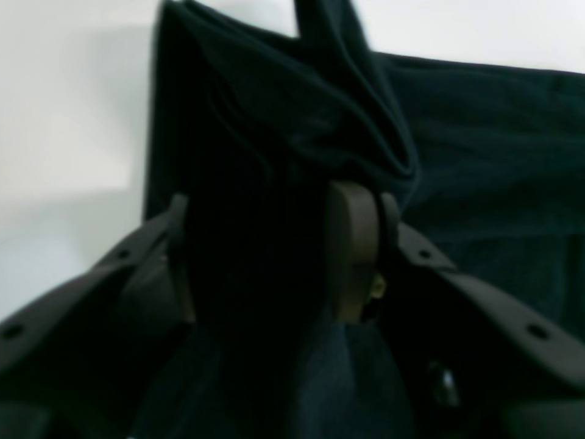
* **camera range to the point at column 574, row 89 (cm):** 16.5
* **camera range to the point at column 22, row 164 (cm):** 13.4
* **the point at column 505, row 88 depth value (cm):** 15.8
